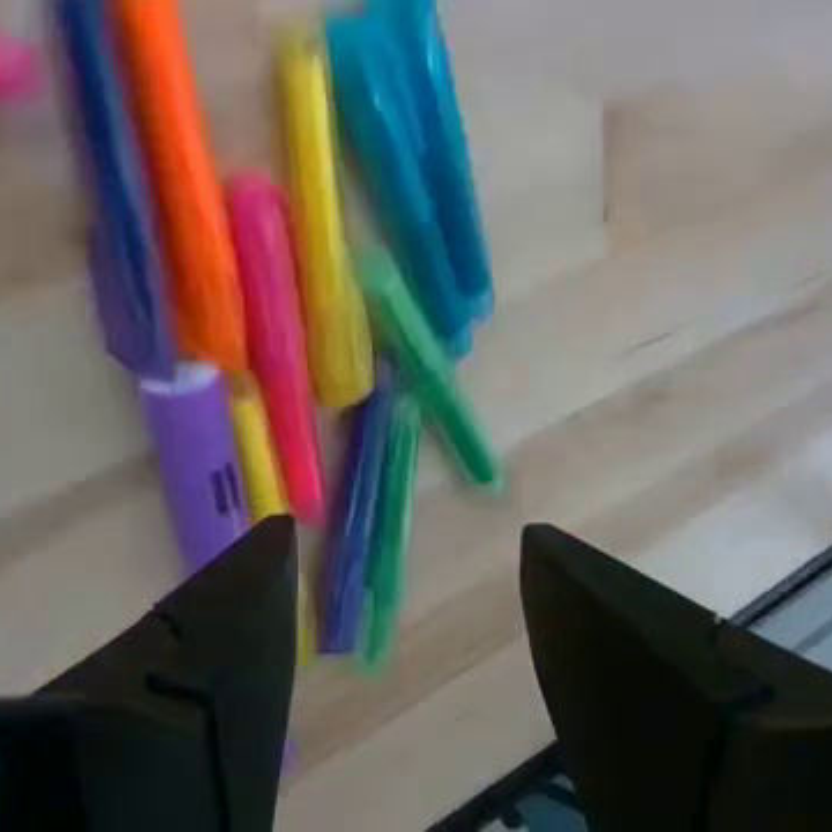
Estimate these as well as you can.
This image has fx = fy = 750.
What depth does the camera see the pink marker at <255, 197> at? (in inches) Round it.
6 inches
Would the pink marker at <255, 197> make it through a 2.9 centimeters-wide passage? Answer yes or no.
yes
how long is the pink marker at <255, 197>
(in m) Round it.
0.08 meters
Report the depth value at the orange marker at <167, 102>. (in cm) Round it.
14 centimeters
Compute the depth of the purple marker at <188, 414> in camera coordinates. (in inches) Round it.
6 inches
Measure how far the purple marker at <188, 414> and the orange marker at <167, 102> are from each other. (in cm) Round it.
6 centimeters
